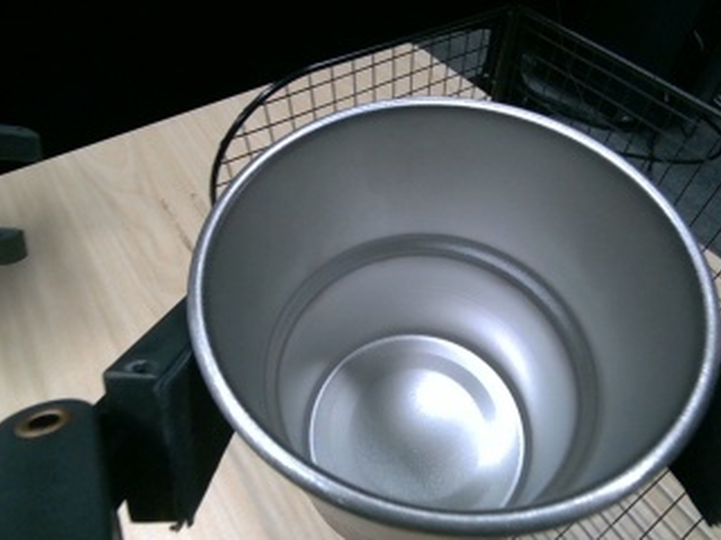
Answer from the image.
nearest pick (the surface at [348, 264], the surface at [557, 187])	The surface at [557, 187]
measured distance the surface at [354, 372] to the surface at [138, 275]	30.0 cm
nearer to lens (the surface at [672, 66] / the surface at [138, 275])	The surface at [138, 275]
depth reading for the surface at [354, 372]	12.3 cm
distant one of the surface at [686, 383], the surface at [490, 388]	The surface at [490, 388]
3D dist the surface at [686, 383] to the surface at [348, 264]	6.7 cm
